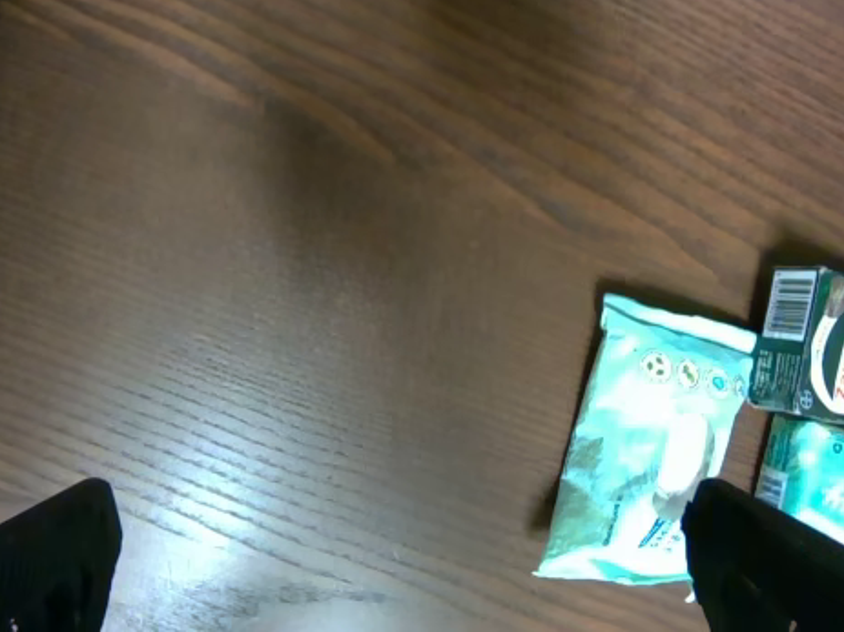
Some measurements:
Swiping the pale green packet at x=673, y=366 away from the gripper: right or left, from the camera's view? right
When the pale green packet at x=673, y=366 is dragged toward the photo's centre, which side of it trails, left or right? right
